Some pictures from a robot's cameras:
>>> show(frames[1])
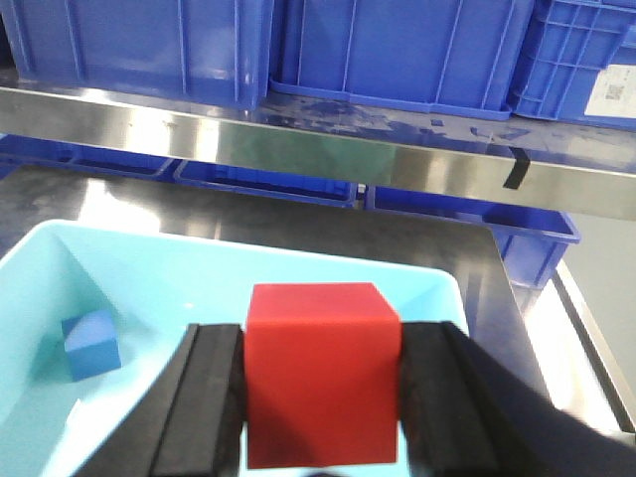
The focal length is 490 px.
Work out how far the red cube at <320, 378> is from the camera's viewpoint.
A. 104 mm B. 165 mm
A

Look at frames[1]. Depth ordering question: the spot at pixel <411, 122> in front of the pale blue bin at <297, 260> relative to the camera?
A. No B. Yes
A

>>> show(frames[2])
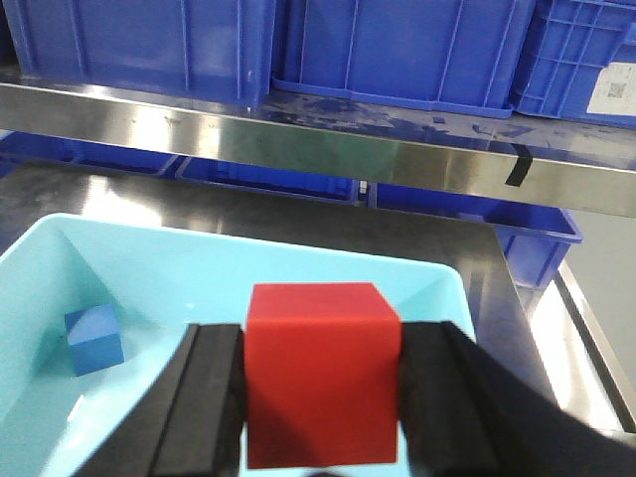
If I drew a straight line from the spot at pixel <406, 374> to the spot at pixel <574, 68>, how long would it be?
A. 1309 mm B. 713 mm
B

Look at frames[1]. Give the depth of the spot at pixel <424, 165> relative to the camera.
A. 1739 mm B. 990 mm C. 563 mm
C

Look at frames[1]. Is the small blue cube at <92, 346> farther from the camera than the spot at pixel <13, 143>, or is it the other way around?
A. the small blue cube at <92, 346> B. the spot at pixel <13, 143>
B

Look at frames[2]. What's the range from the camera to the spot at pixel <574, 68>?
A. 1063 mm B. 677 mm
B

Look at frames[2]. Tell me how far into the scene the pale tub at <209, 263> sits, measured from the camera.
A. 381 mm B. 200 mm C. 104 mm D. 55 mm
A

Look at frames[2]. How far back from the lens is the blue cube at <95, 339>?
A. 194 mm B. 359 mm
B

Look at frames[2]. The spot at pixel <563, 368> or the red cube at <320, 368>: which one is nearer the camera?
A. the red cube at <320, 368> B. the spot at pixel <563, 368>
A

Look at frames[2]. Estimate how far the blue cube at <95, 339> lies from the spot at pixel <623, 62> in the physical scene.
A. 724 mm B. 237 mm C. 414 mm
A

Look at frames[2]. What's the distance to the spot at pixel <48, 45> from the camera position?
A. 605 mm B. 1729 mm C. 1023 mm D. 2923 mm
A

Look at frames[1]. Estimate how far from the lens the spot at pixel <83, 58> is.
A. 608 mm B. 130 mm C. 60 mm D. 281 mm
A

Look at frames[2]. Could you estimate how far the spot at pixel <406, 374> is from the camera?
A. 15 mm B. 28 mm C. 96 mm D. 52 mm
C

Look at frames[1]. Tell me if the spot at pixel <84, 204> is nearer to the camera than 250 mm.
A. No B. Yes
A

